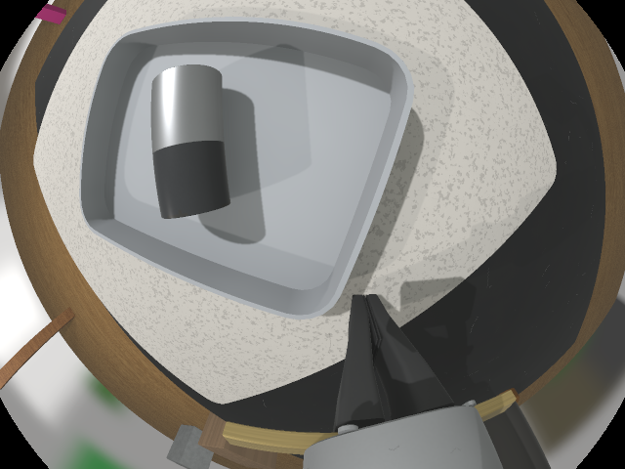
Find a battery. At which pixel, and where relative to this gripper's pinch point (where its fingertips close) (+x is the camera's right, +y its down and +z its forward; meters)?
(188, 141), offset (-0.073, -0.076, -0.047)

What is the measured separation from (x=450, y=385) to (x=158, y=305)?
11.08 inches

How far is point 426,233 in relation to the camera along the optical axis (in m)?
0.108

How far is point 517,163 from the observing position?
9.0 cm

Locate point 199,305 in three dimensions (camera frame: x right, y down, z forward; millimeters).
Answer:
(-76, 48, 129)

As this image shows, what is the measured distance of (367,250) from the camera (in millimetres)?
112

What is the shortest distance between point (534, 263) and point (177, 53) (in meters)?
0.291

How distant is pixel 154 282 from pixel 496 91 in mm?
259

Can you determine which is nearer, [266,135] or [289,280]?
[266,135]

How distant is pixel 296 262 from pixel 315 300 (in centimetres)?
2.2

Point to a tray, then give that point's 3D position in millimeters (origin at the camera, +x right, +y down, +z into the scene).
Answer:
(276,156), at (-16, -36, 96)

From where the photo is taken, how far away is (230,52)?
0.079 meters

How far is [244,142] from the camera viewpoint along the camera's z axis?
9.4cm

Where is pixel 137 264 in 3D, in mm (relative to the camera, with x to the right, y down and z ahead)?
(-128, 22, 123)

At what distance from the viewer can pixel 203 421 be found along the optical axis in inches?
59.79

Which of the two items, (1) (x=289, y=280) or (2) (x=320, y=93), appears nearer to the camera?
(2) (x=320, y=93)

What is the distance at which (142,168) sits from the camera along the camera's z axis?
0.324ft

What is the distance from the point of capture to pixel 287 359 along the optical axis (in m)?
0.141
